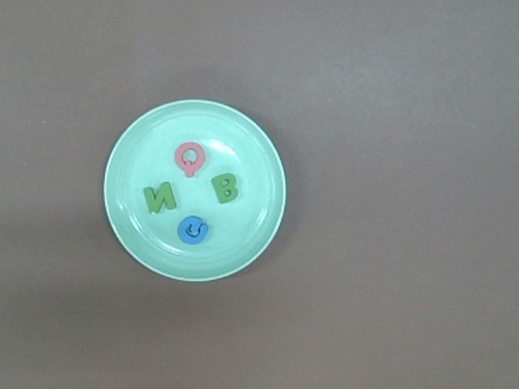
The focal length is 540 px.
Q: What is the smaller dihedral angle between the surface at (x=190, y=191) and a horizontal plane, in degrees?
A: 0 degrees
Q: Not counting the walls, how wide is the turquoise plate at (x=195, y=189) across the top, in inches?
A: 7.3 inches
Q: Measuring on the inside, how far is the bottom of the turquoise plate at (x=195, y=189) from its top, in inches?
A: 0.8 inches
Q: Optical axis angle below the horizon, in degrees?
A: 85 degrees
